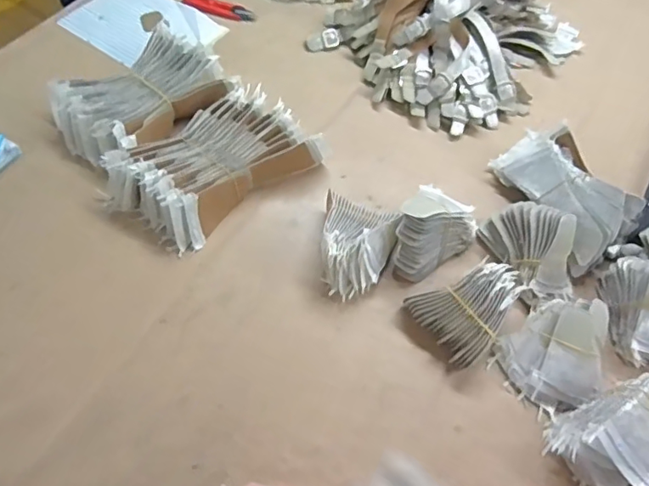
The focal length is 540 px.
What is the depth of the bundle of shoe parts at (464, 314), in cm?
57.4
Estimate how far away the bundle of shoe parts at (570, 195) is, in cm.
66.8
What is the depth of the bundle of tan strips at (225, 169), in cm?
65.3
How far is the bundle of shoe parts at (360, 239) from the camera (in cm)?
60.8
